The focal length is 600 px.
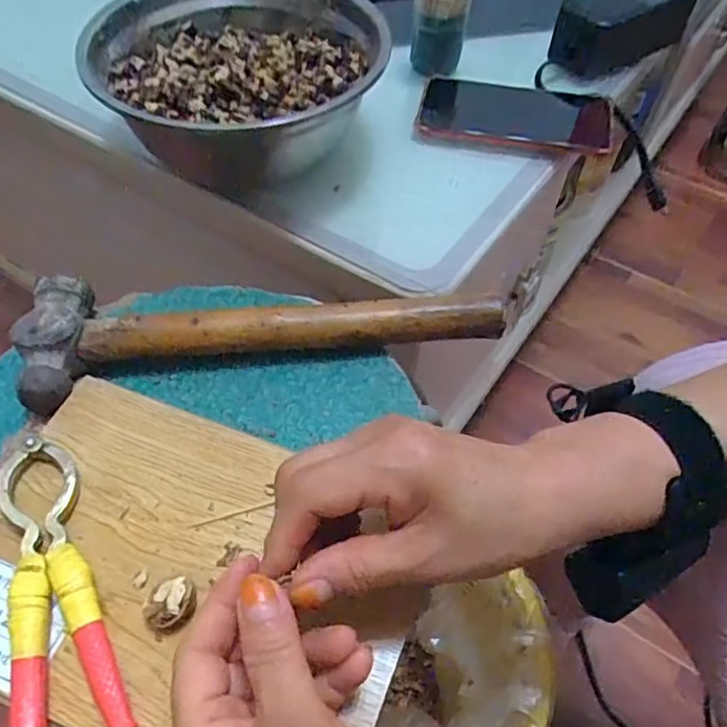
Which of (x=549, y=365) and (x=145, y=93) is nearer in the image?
(x=145, y=93)

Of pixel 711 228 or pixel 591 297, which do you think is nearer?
pixel 591 297

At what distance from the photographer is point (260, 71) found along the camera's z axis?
1.476 ft

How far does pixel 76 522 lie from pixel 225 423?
10.0 cm

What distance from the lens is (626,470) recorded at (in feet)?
0.805

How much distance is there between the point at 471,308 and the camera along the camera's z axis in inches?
15.45

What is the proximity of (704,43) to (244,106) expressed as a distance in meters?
0.991

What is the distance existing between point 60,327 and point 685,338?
97.0 centimetres

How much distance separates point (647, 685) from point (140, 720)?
0.643 m

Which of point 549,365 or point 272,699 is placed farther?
point 549,365

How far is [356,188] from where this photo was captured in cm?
49.9

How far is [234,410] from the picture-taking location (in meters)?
0.369

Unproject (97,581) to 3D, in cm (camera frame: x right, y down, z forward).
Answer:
(-13.3, 10.9, 28.3)

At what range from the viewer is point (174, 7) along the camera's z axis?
52.9 centimetres

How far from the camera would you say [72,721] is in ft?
0.804

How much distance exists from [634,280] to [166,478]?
0.953 m

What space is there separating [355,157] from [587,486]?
0.356 m

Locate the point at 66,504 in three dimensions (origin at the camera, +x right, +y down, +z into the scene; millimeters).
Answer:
(-154, 73, 299)

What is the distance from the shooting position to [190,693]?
20.6cm

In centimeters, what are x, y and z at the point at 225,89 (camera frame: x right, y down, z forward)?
(-9.8, -18.8, 44.3)

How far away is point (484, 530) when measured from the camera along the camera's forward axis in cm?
22.7

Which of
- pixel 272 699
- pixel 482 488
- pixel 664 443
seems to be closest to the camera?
pixel 272 699

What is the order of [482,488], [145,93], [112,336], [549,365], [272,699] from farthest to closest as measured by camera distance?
[549,365] > [145,93] > [112,336] > [482,488] > [272,699]
